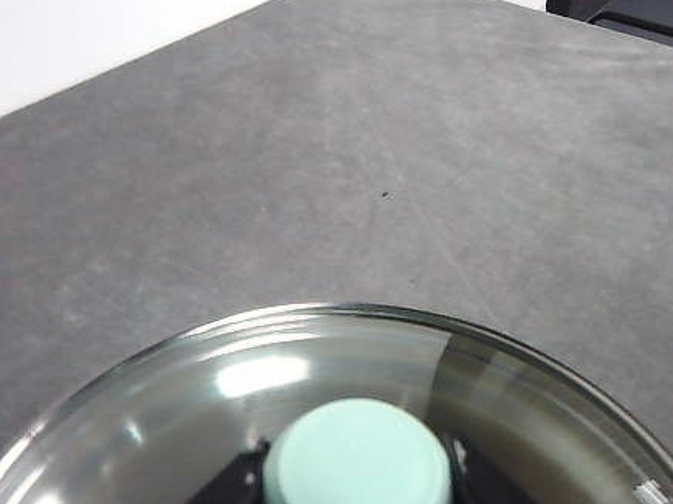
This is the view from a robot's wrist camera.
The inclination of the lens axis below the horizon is 40 deg.
